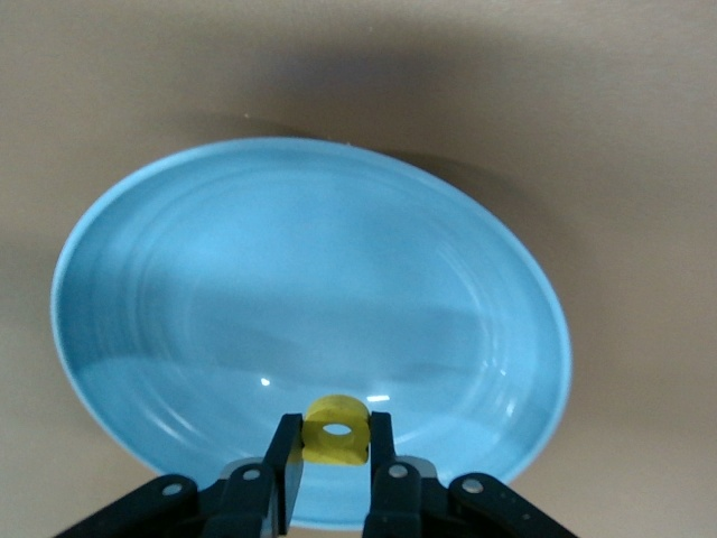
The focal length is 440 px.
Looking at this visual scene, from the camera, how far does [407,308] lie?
0.173 metres

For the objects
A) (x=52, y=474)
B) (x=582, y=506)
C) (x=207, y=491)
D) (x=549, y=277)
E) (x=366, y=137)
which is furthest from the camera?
(x=52, y=474)

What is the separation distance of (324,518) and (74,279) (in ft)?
0.533

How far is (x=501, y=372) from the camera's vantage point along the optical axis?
179 mm

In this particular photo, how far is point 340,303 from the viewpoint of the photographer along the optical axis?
174mm

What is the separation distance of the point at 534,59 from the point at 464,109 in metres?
0.024

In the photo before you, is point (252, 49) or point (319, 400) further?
point (319, 400)

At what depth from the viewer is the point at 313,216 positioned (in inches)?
6.11

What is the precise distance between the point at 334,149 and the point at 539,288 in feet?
0.262

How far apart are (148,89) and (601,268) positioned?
0.561ft

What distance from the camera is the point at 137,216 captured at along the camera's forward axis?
14.8 centimetres

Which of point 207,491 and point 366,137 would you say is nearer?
point 207,491

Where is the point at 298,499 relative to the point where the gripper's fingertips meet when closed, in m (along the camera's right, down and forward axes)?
(-0.023, 0.055, 0.060)

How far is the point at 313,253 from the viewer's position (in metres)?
0.163

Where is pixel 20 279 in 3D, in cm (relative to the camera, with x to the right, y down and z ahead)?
(-14.7, 0.2, 18.5)

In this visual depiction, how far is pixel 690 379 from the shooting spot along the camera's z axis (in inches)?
7.37

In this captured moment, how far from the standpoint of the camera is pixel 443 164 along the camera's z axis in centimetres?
14.6

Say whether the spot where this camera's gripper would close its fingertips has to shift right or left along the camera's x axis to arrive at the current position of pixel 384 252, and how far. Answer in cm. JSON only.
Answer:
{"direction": "right", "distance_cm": 1.9}

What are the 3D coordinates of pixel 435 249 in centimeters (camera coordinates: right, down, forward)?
(2.6, -0.9, 15.7)

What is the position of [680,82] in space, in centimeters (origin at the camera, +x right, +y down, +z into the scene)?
(9.5, -5.7, 12.8)

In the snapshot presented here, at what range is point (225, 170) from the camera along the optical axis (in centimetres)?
14.2

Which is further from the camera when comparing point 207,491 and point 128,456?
point 128,456

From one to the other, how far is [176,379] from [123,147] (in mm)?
105

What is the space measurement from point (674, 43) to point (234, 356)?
192mm

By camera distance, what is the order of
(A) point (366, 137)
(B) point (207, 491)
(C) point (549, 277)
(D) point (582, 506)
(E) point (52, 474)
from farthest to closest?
(E) point (52, 474), (D) point (582, 506), (C) point (549, 277), (A) point (366, 137), (B) point (207, 491)

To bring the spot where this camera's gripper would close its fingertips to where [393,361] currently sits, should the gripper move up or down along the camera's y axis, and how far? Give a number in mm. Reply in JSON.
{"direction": "up", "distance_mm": 24}

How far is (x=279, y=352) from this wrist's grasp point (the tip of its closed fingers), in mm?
46
